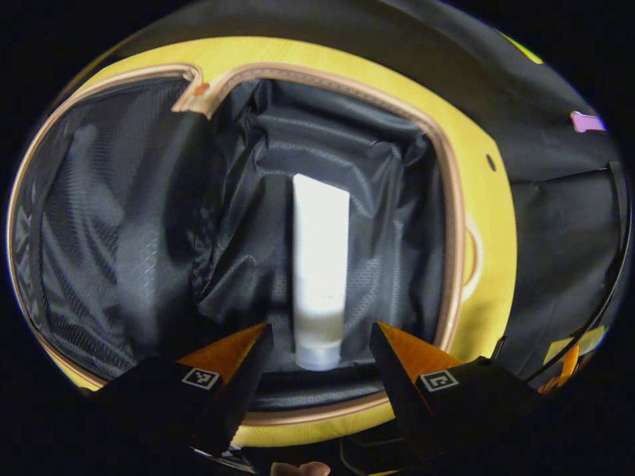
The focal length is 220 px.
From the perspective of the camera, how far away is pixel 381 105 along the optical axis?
14.9 cm

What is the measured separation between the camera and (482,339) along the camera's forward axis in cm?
32.4

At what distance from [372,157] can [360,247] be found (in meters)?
0.111

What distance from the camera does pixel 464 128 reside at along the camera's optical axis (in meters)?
0.309

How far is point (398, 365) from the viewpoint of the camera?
0.078 meters

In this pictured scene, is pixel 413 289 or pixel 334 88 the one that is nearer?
pixel 334 88

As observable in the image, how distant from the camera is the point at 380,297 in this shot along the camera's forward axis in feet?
0.611

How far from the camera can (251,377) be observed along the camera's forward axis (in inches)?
3.17

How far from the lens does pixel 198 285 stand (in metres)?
0.123

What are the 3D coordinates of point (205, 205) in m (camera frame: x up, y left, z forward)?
(0.023, 0.071, 0.118)

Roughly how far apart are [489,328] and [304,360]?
0.486 meters

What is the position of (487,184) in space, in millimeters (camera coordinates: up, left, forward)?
(131, -358, 322)

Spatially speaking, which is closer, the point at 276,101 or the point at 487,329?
the point at 276,101

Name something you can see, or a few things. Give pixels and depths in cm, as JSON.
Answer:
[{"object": "white tube", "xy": [319, 264], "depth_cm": 13.8}, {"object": "small suitcase", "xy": [452, 218], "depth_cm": 15.3}, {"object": "wooden table", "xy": [488, 264], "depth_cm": 31.0}]

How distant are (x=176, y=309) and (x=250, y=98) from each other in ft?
0.566

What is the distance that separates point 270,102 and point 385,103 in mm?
101

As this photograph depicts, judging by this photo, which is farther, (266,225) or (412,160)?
(412,160)

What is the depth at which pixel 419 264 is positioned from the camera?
0.176 metres
